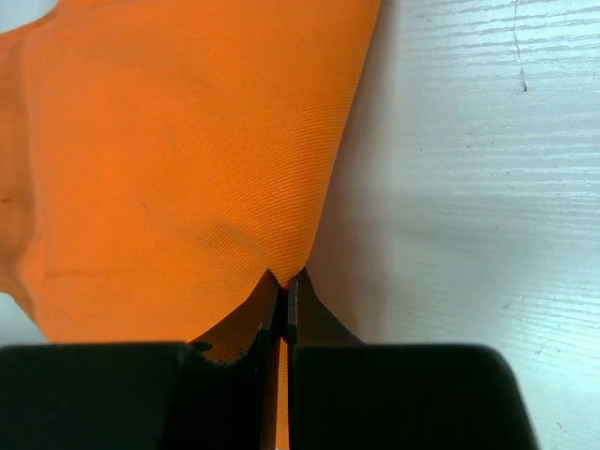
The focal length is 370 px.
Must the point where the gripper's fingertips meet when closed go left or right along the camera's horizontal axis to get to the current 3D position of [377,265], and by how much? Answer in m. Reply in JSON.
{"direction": "right", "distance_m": 0.046}

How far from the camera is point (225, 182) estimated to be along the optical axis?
17.3cm

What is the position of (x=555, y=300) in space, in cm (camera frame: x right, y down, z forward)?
(11.4, 3.3, 16.4)

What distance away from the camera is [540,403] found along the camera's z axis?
0.177m

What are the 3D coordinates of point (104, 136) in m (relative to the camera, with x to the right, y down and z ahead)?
(-0.130, -0.060, 0.242)

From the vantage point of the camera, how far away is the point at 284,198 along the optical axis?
0.146 meters

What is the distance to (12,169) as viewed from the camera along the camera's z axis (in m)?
0.324

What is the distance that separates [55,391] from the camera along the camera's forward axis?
0.031m

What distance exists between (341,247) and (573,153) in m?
0.115

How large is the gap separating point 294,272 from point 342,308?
89 millimetres

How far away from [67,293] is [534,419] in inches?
12.63

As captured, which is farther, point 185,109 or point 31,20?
point 31,20

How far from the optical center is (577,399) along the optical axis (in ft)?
0.553

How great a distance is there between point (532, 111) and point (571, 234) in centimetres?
5.5

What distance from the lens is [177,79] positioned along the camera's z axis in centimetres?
20.2

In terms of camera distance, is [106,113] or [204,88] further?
[106,113]

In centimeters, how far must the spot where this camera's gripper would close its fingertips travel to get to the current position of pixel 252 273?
2.7

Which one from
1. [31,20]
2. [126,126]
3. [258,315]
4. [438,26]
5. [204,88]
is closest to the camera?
[258,315]

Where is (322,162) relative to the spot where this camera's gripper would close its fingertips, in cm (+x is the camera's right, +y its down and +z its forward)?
(1.4, -4.6, 0.5)

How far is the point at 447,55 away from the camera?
16.5cm

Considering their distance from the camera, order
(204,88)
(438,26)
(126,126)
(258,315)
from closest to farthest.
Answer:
1. (258,315)
2. (438,26)
3. (204,88)
4. (126,126)

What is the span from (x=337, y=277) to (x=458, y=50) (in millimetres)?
130

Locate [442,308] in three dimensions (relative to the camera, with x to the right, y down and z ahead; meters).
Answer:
(0.072, 0.042, 0.190)

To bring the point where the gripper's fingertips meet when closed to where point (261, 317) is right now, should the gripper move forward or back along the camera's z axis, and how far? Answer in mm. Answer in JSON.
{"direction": "back", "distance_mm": 56}

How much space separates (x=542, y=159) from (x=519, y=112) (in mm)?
22

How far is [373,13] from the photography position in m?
0.162

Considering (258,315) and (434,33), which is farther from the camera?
(434,33)
